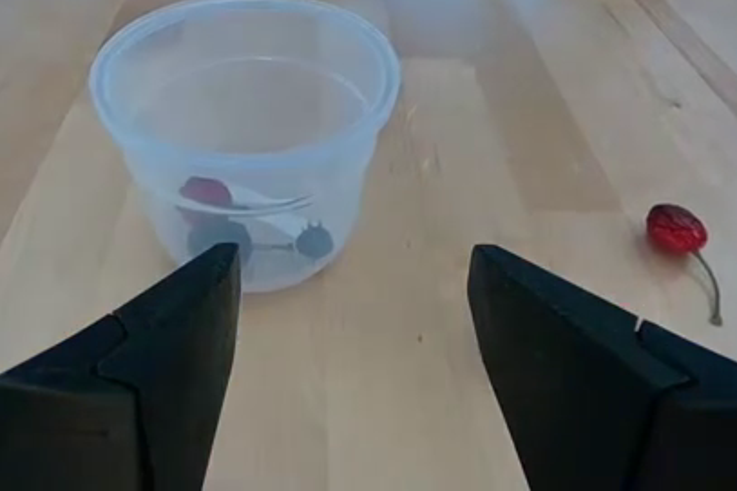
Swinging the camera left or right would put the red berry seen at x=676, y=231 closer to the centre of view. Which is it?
right
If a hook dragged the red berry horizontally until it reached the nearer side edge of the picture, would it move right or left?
right
